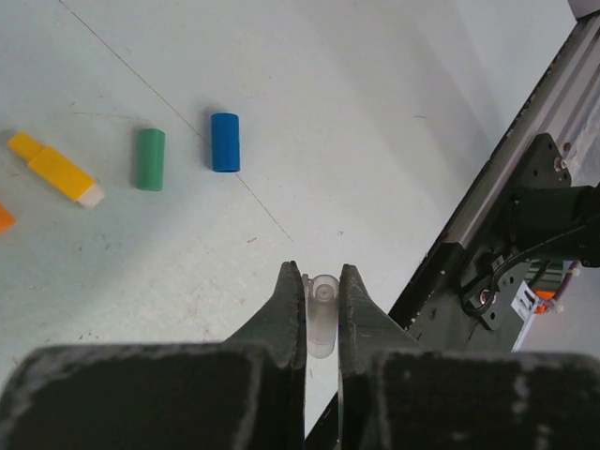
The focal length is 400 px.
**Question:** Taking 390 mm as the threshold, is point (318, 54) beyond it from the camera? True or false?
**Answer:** False

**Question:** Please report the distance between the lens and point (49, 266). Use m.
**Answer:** 0.19 m

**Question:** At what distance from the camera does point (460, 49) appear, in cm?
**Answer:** 34 cm

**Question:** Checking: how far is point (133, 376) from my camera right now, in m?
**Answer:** 0.03 m

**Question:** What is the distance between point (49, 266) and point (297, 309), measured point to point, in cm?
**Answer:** 15 cm

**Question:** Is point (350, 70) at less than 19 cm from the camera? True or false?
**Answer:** False

